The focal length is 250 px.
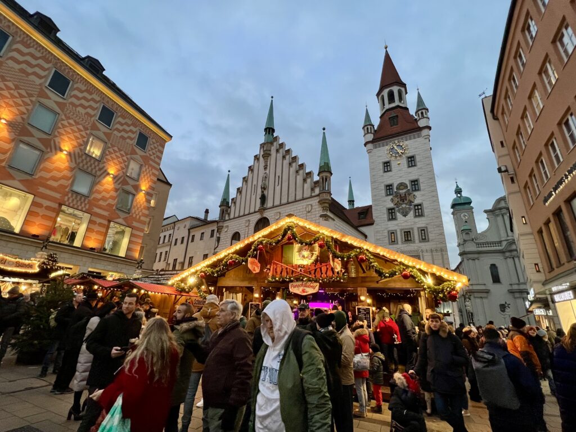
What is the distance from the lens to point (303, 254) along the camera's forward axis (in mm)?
11180

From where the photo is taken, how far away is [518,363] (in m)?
3.15

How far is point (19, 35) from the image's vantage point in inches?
639

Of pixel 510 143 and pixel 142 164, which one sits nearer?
pixel 510 143

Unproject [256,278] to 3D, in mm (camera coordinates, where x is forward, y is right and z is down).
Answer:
(11703, -1471, 2878)

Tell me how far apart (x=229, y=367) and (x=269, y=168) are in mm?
28409

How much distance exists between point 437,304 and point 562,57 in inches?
486

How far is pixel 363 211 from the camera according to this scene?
3741 cm

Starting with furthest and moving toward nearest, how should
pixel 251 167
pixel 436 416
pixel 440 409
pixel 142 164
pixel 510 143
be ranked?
pixel 251 167
pixel 142 164
pixel 510 143
pixel 436 416
pixel 440 409

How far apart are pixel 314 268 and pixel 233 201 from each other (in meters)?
23.1

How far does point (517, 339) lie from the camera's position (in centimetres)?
533

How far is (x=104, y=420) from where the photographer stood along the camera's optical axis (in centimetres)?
211

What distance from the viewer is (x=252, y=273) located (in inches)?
472

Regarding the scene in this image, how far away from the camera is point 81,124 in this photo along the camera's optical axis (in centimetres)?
1852

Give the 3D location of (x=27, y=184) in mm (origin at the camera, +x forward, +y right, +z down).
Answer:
(15414, -15899, -1938)

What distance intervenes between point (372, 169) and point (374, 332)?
27.4 meters

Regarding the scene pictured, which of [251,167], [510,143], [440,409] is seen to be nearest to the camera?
[440,409]

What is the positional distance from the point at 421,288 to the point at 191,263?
31.3 metres

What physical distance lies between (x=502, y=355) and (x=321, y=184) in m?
22.0

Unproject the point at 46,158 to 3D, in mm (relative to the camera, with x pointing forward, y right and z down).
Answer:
(16344, -15621, -3728)

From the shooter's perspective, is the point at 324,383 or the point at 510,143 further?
the point at 510,143

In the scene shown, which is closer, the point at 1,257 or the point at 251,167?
the point at 1,257

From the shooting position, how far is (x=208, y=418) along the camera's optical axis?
276cm
